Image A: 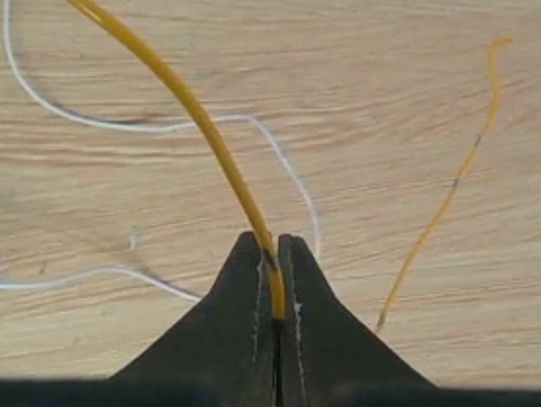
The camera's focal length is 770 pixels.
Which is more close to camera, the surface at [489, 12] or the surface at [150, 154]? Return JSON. {"estimate": "surface at [150, 154]"}
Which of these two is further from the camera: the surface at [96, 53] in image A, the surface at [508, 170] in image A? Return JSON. {"estimate": "surface at [508, 170] in image A"}
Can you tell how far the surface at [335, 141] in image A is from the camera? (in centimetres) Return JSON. {"estimate_cm": 34}
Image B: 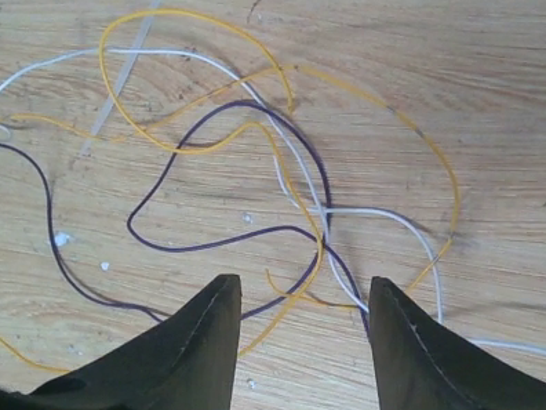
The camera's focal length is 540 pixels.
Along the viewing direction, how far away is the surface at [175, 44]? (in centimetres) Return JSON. {"estimate_cm": 29}
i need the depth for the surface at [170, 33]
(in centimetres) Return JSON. {"estimate_cm": 29}
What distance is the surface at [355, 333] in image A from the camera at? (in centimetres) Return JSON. {"estimate_cm": 9}
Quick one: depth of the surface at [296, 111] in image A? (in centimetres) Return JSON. {"estimate_cm": 33}
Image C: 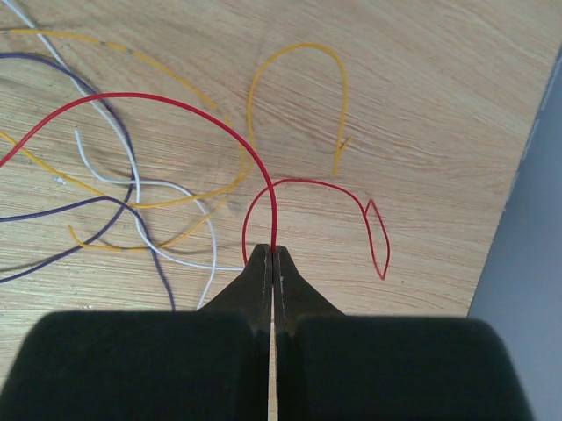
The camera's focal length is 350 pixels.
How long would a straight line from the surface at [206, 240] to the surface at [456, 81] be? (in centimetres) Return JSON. {"estimate_cm": 25}
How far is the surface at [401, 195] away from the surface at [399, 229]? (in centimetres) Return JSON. {"estimate_cm": 3}
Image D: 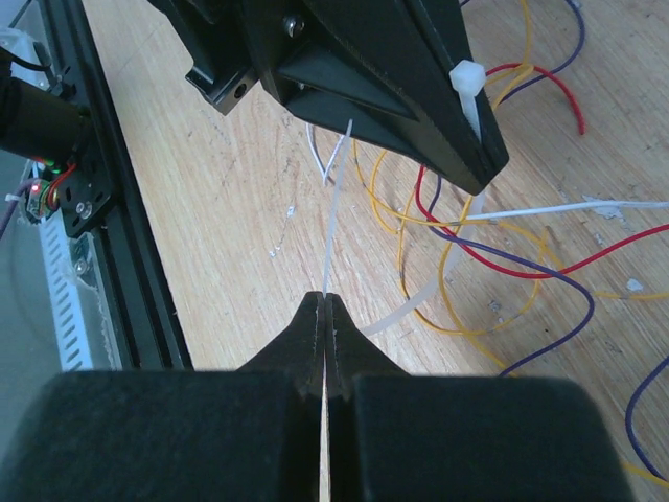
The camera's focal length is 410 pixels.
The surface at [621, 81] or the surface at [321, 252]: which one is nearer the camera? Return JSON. {"estimate": "surface at [621, 81]"}
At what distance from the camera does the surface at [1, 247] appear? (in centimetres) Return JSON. {"estimate_cm": 44}
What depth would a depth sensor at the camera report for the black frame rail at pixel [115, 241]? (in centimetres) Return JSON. {"estimate_cm": 34}
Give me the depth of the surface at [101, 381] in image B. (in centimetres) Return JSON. {"estimate_cm": 8}
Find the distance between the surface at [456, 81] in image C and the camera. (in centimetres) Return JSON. {"estimate_cm": 29}
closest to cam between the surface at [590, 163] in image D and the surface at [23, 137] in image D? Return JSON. {"estimate": "surface at [590, 163] in image D"}
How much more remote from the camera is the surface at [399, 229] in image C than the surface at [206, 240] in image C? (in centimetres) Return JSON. {"estimate_cm": 8}
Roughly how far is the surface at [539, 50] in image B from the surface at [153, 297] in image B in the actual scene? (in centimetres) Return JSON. {"estimate_cm": 22}
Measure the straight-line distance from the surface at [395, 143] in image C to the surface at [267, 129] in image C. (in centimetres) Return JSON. {"estimate_cm": 11}
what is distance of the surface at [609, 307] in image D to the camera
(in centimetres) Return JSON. {"estimate_cm": 17}
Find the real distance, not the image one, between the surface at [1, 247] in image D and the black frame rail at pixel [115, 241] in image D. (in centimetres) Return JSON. {"estimate_cm": 20}
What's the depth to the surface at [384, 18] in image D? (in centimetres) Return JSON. {"estimate_cm": 10}
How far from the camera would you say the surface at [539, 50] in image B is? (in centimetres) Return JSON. {"estimate_cm": 22}
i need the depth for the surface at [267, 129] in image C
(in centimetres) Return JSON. {"estimate_cm": 23}
